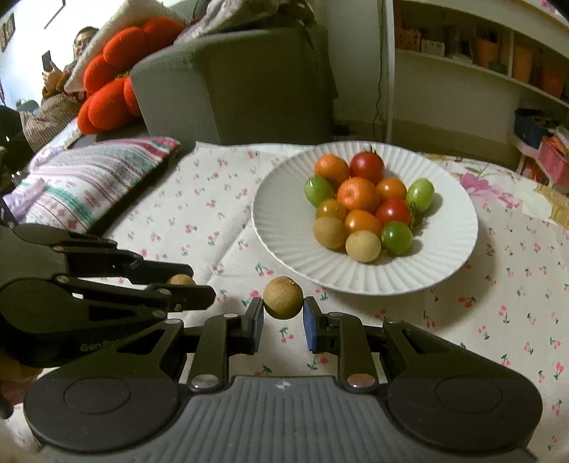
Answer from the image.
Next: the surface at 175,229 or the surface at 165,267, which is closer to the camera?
the surface at 165,267
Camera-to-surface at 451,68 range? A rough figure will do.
~0.75 m
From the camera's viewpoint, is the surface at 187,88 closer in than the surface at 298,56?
yes
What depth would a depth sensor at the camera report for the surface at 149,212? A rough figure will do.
~0.33 m
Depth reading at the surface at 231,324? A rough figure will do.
~0.10 m
